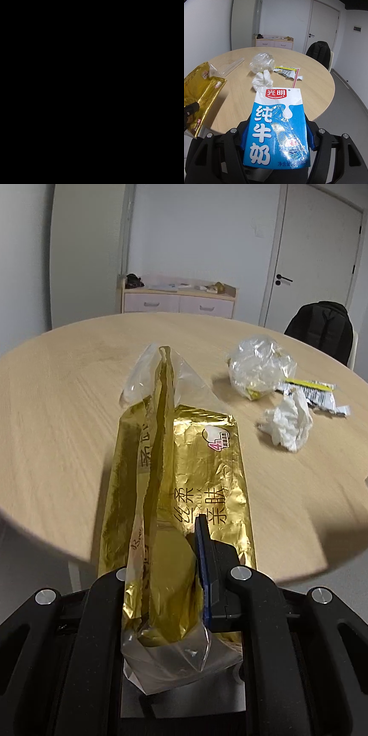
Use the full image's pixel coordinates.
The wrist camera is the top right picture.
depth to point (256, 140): 2.7 in.
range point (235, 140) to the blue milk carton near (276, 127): 1.7 in.
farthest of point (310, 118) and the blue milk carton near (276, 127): Point (310, 118).
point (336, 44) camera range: 74.9 in.
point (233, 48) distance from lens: 49.7 in.
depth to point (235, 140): 2.5 in.
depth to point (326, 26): 63.2 in.
